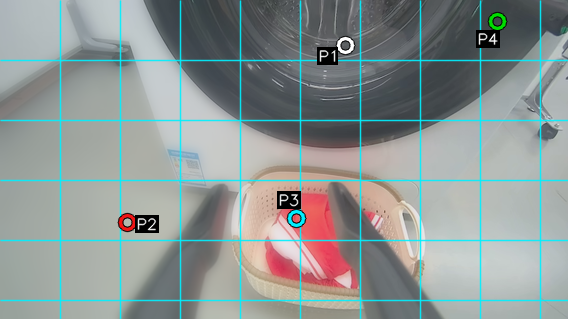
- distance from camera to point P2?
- Depth: 48.0 centimetres.
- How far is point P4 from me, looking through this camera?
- Approximately 26.8 centimetres.
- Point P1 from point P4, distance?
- I get 18.3 centimetres.
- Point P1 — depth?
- I'd say 38.9 centimetres.
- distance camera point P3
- Looks like 42.9 centimetres.
